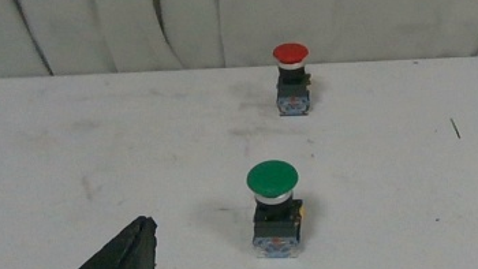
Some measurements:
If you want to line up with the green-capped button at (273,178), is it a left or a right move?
Left
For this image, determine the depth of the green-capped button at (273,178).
40.2 cm
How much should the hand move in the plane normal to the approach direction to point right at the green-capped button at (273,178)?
Left by 3.7 cm / down by 18.3 cm
